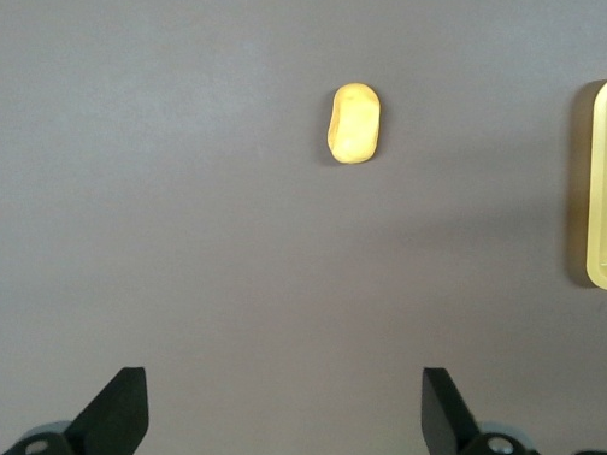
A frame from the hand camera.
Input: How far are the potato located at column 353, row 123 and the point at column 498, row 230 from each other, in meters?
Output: 0.233m
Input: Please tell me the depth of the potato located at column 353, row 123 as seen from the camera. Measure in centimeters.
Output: 52.9cm
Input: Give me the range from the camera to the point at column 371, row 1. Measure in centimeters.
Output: 54.2cm
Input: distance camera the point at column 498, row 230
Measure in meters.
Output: 0.585m
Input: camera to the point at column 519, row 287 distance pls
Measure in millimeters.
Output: 597mm
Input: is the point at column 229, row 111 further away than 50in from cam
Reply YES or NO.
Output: NO
